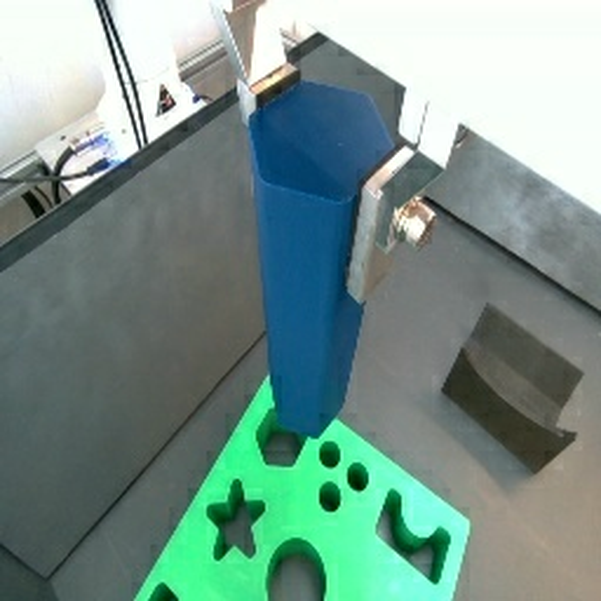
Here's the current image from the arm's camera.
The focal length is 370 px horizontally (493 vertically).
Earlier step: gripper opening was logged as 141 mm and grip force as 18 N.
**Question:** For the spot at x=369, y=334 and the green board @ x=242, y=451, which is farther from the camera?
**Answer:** When the spot at x=369, y=334 and the green board @ x=242, y=451 are compared by camera distance, the farther is the spot at x=369, y=334.

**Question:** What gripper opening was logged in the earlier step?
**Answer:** 141 mm

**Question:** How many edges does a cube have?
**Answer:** 12 edges

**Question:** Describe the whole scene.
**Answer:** A gripper with metal fingers holds a long blue hexagonal prism over a green board that has cutouts including a star, a hexagon and several round holes. A dark block with a curved face rests on the grey surface to the right. Grey panels surround the work area, and white equipment with cables can be seen behind them.

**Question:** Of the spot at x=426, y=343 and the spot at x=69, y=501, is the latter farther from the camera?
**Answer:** No.

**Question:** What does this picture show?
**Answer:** A gripper holds a blue hexagonal block above a green board with holes of different shapes, with a dark curved block lying nearby.

